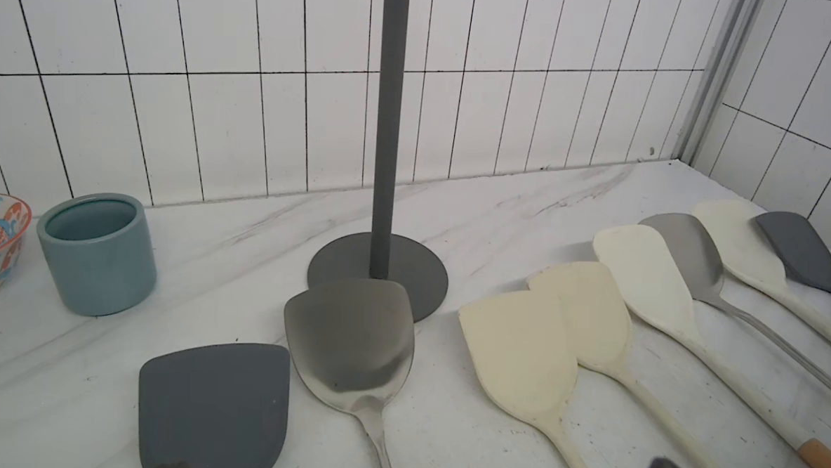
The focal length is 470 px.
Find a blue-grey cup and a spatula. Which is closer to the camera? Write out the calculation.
Blue-grey cup: pixel (102, 249), depth ≈ 35.9 cm
Spatula: pixel (210, 393), depth ≈ 30.4 cm
Compare the depths: 30.4 < 35.9
Closer: spatula
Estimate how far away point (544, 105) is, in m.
0.697
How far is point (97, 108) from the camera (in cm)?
49.9
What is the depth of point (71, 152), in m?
0.510
